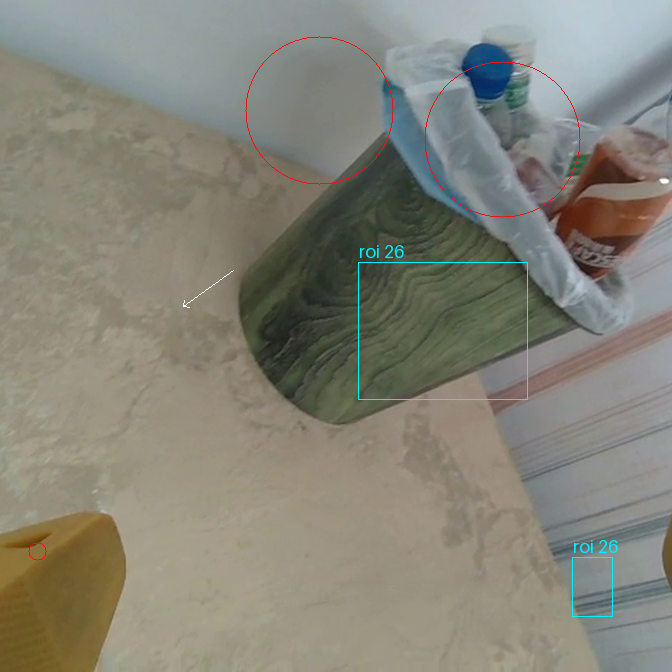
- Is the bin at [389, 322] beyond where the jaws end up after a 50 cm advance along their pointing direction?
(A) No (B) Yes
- (A)
